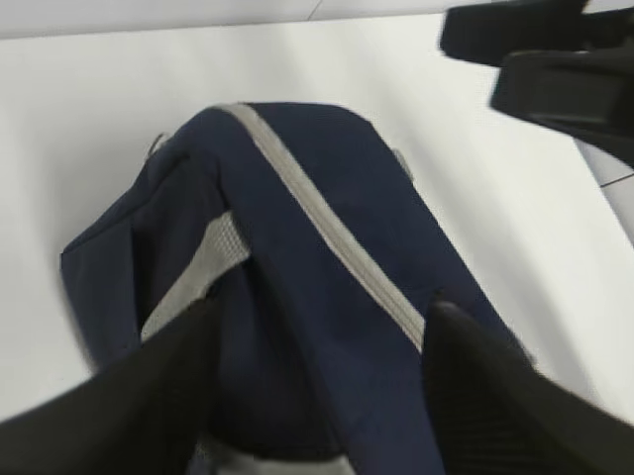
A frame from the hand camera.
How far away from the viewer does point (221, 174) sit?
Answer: About 19.7 centimetres.
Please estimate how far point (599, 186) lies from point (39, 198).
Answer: About 74.6 centimetres.
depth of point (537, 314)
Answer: About 57.5 centimetres.
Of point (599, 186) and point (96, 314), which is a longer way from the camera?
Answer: Point (599, 186).
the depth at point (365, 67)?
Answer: About 57.8 centimetres.
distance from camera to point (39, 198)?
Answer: About 35.5 centimetres.
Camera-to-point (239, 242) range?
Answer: About 19.0 centimetres.
